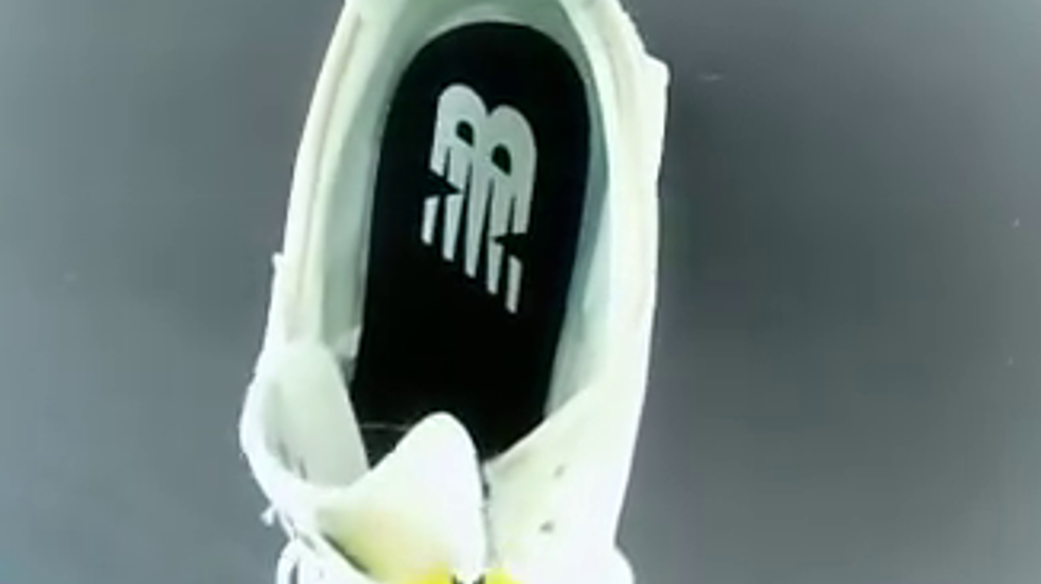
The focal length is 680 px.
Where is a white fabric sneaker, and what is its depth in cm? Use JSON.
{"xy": [458, 343], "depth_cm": 18.0}
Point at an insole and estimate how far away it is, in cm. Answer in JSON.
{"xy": [480, 199], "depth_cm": 17.3}
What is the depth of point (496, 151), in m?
0.17
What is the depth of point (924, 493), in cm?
20.6
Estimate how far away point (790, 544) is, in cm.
21.6
